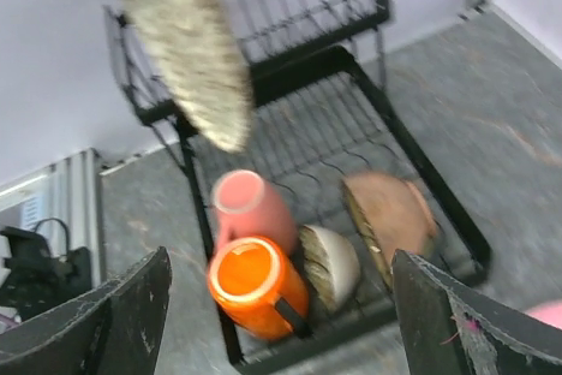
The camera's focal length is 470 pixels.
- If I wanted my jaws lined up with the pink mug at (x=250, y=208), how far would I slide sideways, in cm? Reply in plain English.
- About 3.5 cm to the left, I think.
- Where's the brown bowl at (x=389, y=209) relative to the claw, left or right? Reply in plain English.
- Easy: right.
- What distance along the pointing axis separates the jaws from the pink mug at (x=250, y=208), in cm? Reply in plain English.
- The pink mug at (x=250, y=208): 23.2 cm.
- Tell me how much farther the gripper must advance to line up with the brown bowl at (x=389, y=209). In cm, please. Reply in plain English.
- Roughly 19.7 cm ahead of the tips.
